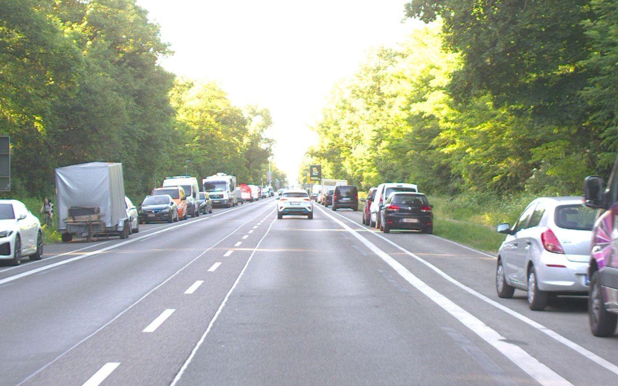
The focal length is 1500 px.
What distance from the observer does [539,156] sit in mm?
71543

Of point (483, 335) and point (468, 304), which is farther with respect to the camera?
point (468, 304)

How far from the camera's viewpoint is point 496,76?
48.6 m

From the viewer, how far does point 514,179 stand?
79976 millimetres

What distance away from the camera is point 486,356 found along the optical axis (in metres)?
13.8

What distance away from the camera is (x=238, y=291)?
72.8ft

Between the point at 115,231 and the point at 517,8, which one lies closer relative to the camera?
the point at 517,8

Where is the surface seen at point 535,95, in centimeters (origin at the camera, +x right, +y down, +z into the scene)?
(719, -310, 4764)

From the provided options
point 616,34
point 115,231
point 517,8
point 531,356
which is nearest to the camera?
point 531,356

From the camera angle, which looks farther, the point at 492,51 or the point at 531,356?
the point at 492,51

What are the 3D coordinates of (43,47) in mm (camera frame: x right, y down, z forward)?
(-10393, -5656, 58782)

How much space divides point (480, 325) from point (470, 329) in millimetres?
514

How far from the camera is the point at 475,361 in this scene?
528 inches

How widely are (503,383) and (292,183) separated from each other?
63.9m

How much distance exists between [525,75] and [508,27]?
2.46m

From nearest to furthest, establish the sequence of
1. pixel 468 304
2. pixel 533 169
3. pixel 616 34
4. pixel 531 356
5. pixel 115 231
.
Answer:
pixel 531 356, pixel 468 304, pixel 616 34, pixel 115 231, pixel 533 169

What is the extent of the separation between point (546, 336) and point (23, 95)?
47754 mm

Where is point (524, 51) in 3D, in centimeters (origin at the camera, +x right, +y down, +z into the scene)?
(727, -473, 5057)

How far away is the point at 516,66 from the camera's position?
47.2 metres

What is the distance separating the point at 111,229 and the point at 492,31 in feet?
44.8

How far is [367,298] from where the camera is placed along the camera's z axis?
69.7ft

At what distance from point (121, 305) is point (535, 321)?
5543 mm

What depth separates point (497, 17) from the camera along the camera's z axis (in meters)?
46.4
